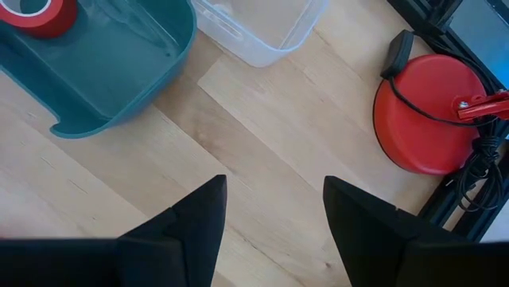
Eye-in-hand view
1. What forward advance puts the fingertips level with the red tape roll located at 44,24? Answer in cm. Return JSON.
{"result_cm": 15.8}
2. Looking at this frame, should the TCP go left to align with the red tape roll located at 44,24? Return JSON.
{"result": true}
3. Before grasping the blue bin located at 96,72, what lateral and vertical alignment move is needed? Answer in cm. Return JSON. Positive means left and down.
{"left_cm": 17.1, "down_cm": -3.1}
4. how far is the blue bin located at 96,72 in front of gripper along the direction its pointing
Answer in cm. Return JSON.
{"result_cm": 17.5}
